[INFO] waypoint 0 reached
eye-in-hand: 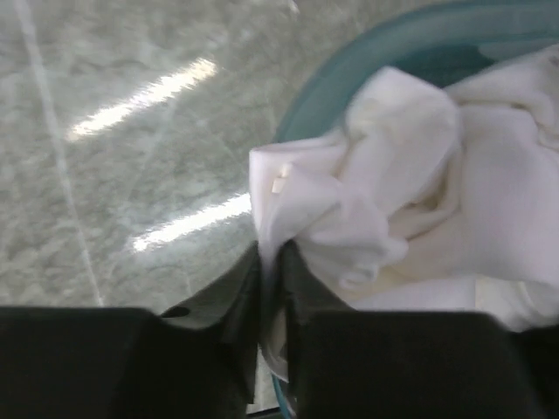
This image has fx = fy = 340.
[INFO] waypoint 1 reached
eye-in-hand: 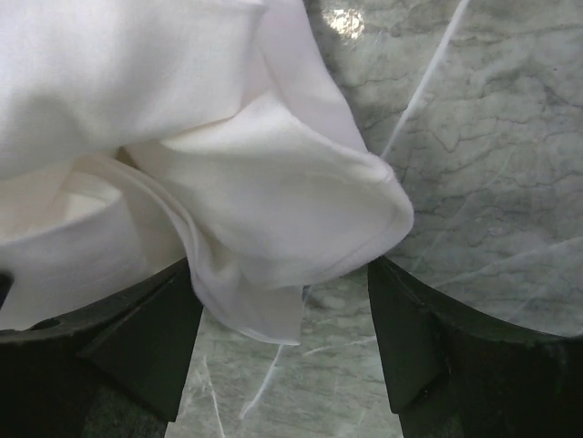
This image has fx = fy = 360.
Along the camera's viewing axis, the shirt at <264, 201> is 11.7 cm out.
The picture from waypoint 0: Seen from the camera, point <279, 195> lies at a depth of 13.4 cm.
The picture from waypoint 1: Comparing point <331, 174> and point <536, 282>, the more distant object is point <536, 282>.
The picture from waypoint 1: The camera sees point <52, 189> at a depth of 11.0 cm.
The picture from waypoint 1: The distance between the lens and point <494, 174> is 12.3 cm.
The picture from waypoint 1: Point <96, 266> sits 12.2 cm from the camera.
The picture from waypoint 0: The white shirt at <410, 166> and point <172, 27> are 15.3 cm apart.
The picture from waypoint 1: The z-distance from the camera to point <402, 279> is 10.9 cm.
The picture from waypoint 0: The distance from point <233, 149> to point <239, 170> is 1.4 cm.
